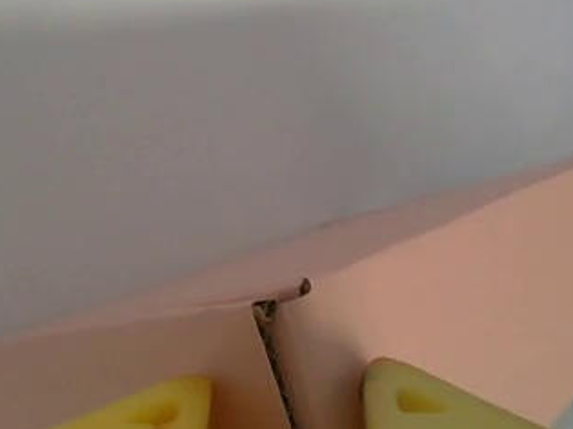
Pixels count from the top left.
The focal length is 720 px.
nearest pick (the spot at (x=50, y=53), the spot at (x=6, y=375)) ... spot at (x=6, y=375)
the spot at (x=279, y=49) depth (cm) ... 25.6
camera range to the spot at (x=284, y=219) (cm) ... 24.1
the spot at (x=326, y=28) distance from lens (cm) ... 28.1
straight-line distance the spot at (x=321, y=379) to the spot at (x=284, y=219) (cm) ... 15.4
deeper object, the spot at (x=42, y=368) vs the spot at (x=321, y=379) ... spot at (x=42, y=368)
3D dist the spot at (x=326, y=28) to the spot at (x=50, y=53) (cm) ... 12.9
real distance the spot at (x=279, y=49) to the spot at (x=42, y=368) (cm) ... 16.4
